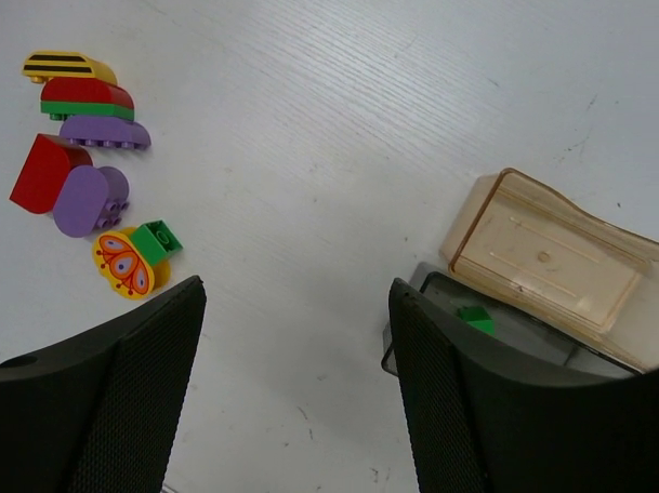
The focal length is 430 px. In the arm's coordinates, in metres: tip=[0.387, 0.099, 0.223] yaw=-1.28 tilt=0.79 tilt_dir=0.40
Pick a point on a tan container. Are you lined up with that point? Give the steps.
Tan container: pixel (521, 243)
Where the gripper would land, going straight down: (334, 234)
Gap right in the picture ≈ 0.151 m
Gap up in the picture ≈ -0.004 m
Picture right, in the arm's axes = (cos(yaw), sin(yaw)) = (cos(-1.28), sin(-1.28)) = (0.287, -0.958)
Picture up, in the arm's axes = (-sin(yaw), cos(yaw)) = (0.958, 0.287)
Move = gap right × picture right + gap up × picture up = 0.151 × (0.287, -0.958) + (-0.004) × (0.958, 0.287) = (0.040, -0.146) m
Target = tip + move = (0.387, 0.099) + (0.040, -0.146) = (0.427, -0.047) m
Length of the move = √(0.040² + (-0.146)²) = 0.151 m
Lined up (within 0.02 m)? 0.151 ≥ 0.02, so no
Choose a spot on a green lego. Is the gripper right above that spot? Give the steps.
Green lego: pixel (155, 241)
Where the gripper would land, going straight down: (334, 234)
Gap right in the picture ≈ -0.144 m
Gap up in the picture ≈ -0.006 m
Picture right, in the arm's axes = (cos(yaw), sin(yaw)) = (cos(-1.28), sin(-1.28)) = (0.287, -0.958)
Picture up, in the arm's axes = (-sin(yaw), cos(yaw)) = (0.958, 0.287)
Move = gap right × picture right + gap up × picture up = -0.144 × (0.287, -0.958) + (-0.006) × (0.958, 0.287) = (-0.047, 0.136) m
Target = tip + move = (0.387, 0.099) + (-0.047, 0.136) = (0.340, 0.235) m
Length of the move = √((-0.047)² + 0.136²) = 0.144 m
Lined up (within 0.02 m)? 0.144 ≥ 0.02, so no
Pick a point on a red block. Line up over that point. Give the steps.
Red block: pixel (51, 158)
Where the gripper would land, going straight down: (334, 234)
Gap right in the picture ≈ -0.231 m
Gap up in the picture ≈ 0.062 m
Picture right, in the arm's axes = (cos(yaw), sin(yaw)) = (cos(-1.28), sin(-1.28)) = (0.287, -0.958)
Picture up, in the arm's axes = (-sin(yaw), cos(yaw)) = (0.958, 0.287)
Move = gap right × picture right + gap up × picture up = -0.231 × (0.287, -0.958) + 0.062 × (0.958, 0.287) = (-0.007, 0.239) m
Target = tip + move = (0.387, 0.099) + (-0.007, 0.239) = (0.380, 0.338) m
Length of the move = √((-0.007)² + 0.239²) = 0.239 m
Lined up to begin with (within 0.02 m)? 0.239 ≥ 0.02, so no
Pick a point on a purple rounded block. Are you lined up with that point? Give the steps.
Purple rounded block: pixel (92, 200)
Where the gripper would land, going straight down: (334, 234)
Gap right in the picture ≈ -0.197 m
Gap up in the picture ≈ 0.028 m
Picture right, in the arm's axes = (cos(yaw), sin(yaw)) = (cos(-1.28), sin(-1.28)) = (0.287, -0.958)
Picture up, in the arm's axes = (-sin(yaw), cos(yaw)) = (0.958, 0.287)
Move = gap right × picture right + gap up × picture up = -0.197 × (0.287, -0.958) + 0.028 × (0.958, 0.287) = (-0.030, 0.197) m
Target = tip + move = (0.387, 0.099) + (-0.030, 0.197) = (0.357, 0.296) m
Length of the move = √((-0.030)² + 0.197²) = 0.199 m
Lined up (within 0.02 m)? 0.199 ≥ 0.02, so no
